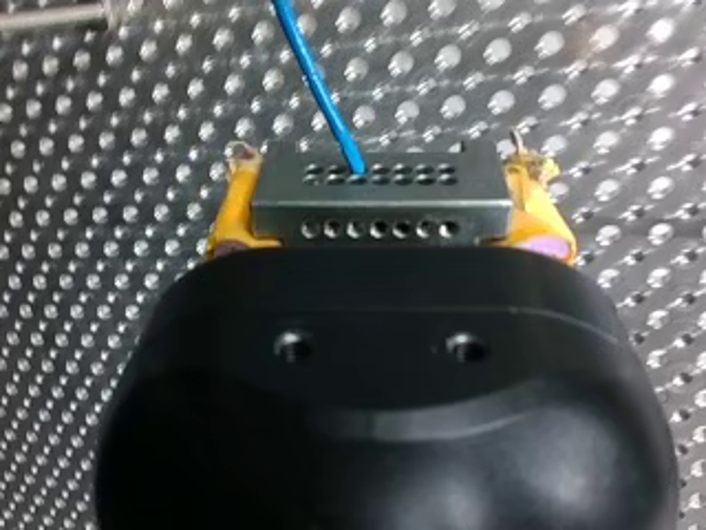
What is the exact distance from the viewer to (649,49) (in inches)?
9.84

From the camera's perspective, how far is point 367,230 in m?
0.12

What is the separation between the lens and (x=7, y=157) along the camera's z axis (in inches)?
14.56

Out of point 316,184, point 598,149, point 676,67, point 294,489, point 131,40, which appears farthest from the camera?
point 131,40

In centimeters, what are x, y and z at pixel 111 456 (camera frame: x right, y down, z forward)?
(-2.9, 2.3, 8.0)

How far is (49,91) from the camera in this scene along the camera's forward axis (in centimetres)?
34.3

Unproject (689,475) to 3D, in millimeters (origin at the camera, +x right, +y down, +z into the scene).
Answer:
(162, 102, 318)

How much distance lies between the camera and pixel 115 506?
78 mm

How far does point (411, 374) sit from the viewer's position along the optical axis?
2.92 inches

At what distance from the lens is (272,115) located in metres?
0.31

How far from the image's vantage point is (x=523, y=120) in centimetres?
27.6

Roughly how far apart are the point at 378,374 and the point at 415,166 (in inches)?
2.47

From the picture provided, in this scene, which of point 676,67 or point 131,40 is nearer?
point 676,67

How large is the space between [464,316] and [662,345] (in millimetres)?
249

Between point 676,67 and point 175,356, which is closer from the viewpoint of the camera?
point 175,356

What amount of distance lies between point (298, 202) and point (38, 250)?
32.4cm

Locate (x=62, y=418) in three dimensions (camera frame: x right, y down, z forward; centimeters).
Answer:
(-19.6, 10.4, 44.8)

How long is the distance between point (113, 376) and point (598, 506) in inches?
15.35

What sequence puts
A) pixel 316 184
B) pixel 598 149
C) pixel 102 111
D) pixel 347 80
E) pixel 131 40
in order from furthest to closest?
1. pixel 102 111
2. pixel 131 40
3. pixel 347 80
4. pixel 598 149
5. pixel 316 184

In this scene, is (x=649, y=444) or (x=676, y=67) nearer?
(x=649, y=444)

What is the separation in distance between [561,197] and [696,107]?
6.0cm

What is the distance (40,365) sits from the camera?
1.420 feet

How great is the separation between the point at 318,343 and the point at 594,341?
3.4 centimetres
